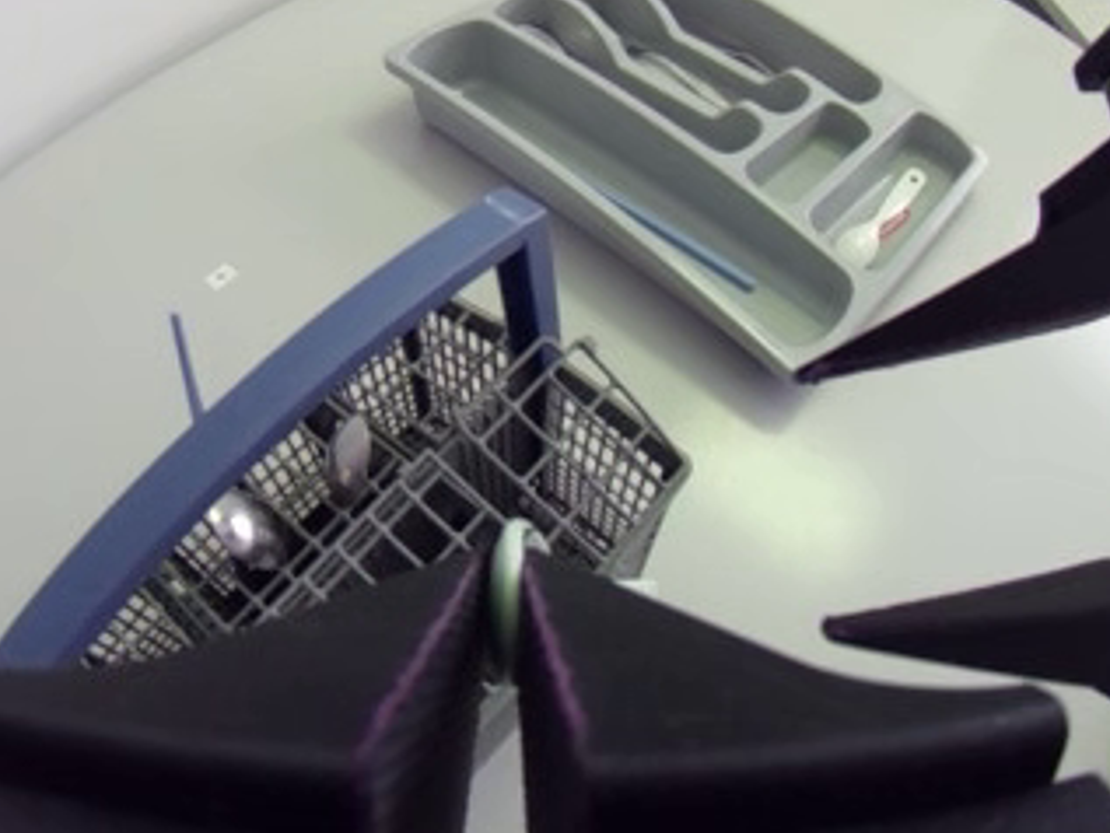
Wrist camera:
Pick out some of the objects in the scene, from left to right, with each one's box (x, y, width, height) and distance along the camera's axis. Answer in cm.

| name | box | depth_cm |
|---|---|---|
| metal spoon | [207, 490, 80, 80] | 24.3 |
| metal spoon | [326, 413, 45, 95] | 26.0 |
| metal spoon | [522, 14, 210, 98] | 57.6 |

